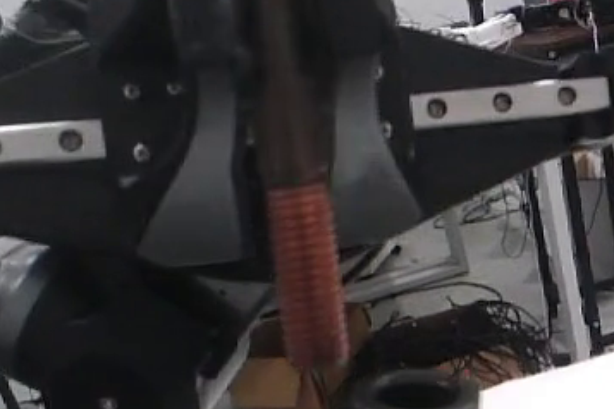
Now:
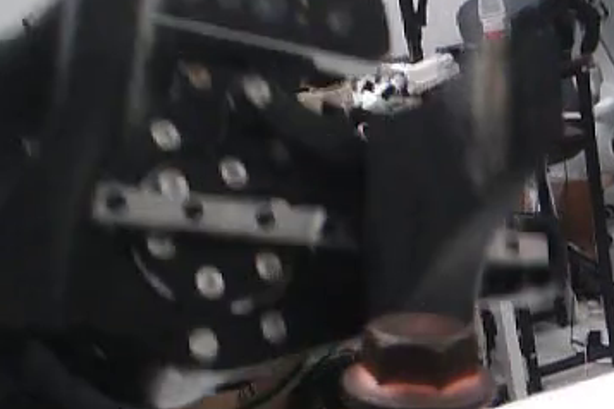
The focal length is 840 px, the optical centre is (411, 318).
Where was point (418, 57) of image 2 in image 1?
[479, 20]
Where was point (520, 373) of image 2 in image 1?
[583, 341]
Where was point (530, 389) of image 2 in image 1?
[593, 357]
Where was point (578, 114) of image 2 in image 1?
out of view
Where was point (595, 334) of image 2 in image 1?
out of view
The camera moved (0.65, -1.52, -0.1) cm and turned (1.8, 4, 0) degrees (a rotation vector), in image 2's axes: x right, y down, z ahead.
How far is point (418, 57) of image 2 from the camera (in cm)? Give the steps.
In image 1: (479, 20)
Lens distortion: small
With the camera's turn undone = (479, 20) rotated by (-1.8, -4, 0) degrees = (420, 50)
Disparity in y = 50 − 57 = -7 px, too small to triangulate
Depth by eye ≈ 206.3 cm
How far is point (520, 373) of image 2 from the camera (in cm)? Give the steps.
In image 1: (583, 341)
Lens distortion: small
With the camera's turn undone = (583, 341) rotated by (-1.8, -4, 0) degrees = (523, 367)
Disparity in y = 367 − 373 = -6 px, too small to triangulate
Depth by eye ≈ 215.8 cm
